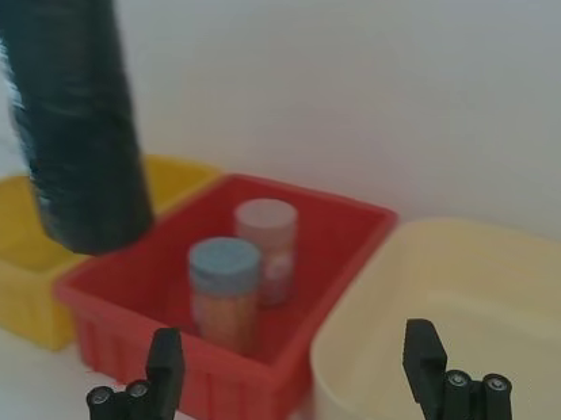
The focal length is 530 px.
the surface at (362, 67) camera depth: 50.6 centimetres
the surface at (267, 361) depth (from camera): 39.3 centimetres
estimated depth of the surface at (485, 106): 46.9 centimetres
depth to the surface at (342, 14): 49.5 centimetres
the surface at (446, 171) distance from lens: 50.9 centimetres
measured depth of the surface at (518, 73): 44.6 centimetres
